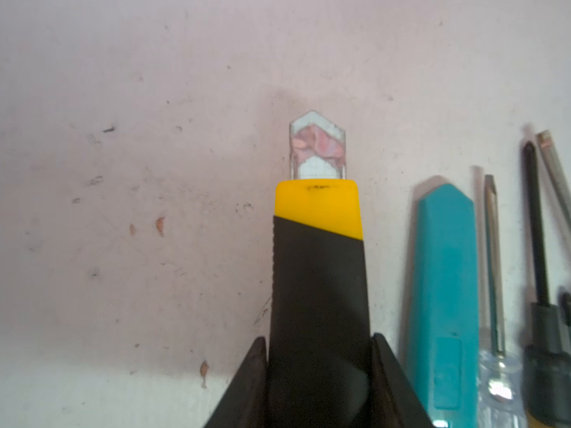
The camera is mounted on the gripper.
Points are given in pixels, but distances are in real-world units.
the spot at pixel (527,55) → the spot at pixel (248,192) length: 14.1 centimeters.
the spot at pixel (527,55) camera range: 10.9 centimeters.
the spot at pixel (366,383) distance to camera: 7.6 centimeters.
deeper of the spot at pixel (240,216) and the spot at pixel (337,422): The spot at pixel (240,216).
